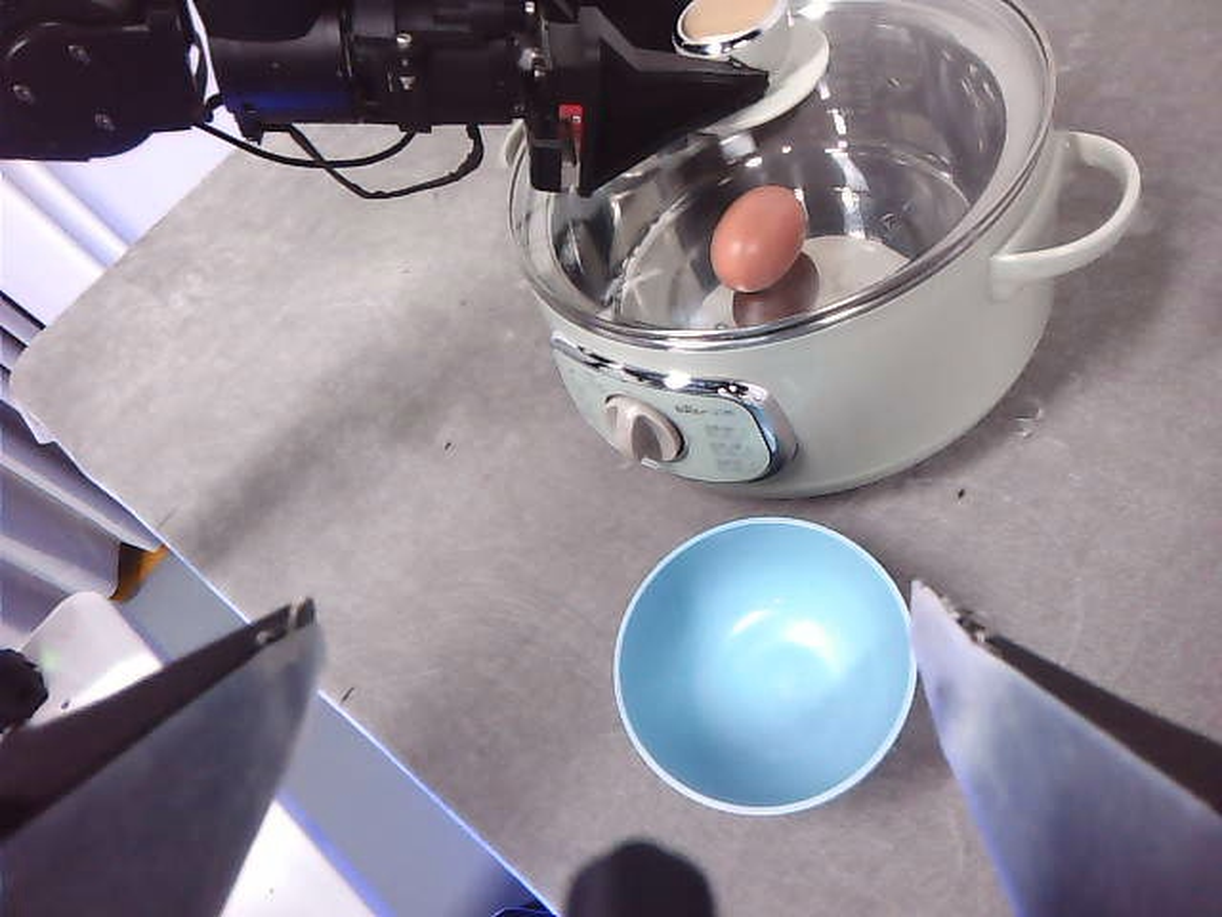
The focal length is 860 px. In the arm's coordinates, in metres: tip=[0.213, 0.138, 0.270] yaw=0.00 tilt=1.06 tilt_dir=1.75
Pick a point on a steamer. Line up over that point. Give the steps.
Steamer: pixel (898, 402)
Going straight down, the gripper lands: below the picture
Error right in the picture ≈ 0.066 m
Error up in the picture ≈ 0.174 m
Picture right, in the arm's axes = (cos(yaw), sin(yaw)) = (cos(0.00), sin(0.00)) = (1.000, 0.000)
Picture up, in the arm's axes = (-sin(yaw), cos(yaw)) = (0.000, 1.000)
Move = error right * picture right + error up * picture up = 0.066 * (1.000, 0.000) + 0.174 * (0.000, 1.000) = (0.066, 0.174) m
New position = tip + move = (0.213, 0.138) + (0.066, 0.174) = (0.279, 0.312) m
Length of the move = sqrt(0.066^2 + 0.174^2) = 0.186 m
Lined up to begin with (within 0.02 m)? 0.186 >= 0.02, so no
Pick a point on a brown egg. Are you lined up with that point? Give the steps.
Brown egg: pixel (758, 237)
Going straight down, the gripper lands: below the picture
Error right in the picture ≈ 0.019 m
Error up in the picture ≈ 0.281 m
Picture right, in the arm's axes = (cos(yaw), sin(yaw)) = (cos(0.00), sin(0.00)) = (1.000, 0.000)
Picture up, in the arm's axes = (-sin(yaw), cos(yaw)) = (0.000, 1.000)
Move = error right * picture right + error up * picture up = 0.019 * (1.000, 0.000) + 0.281 * (0.000, 1.000) = (0.019, 0.281) m
New position = tip + move = (0.213, 0.138) + (0.019, 0.281) = (0.232, 0.419) m
Length of the move = sqrt(0.019^2 + 0.281^2) = 0.282 m
Lined up (within 0.02 m)? 0.282 >= 0.02, so no
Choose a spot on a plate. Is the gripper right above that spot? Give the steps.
Plate: pixel (764, 660)
Going straight down, the gripper lands: below the picture
Error right in the picture ≈ -0.007 m
Error up in the picture ≈ 0.102 m
Picture right, in the arm's axes = (cos(yaw), sin(yaw)) = (cos(0.00), sin(0.00)) = (1.000, 0.000)
Picture up, in the arm's axes = (-sin(yaw), cos(yaw)) = (0.000, 1.000)
Move = error right * picture right + error up * picture up = -0.007 * (1.000, 0.000) + 0.102 * (0.000, 1.000) = (-0.007, 0.102) m
New position = tip + move = (0.213, 0.138) + (-0.007, 0.102) = (0.206, 0.240) m
Length of the move = sqrt((-0.007)^2 + 0.102^2) = 0.102 m
Lined up (within 0.02 m)? 0.102 >= 0.02, so no
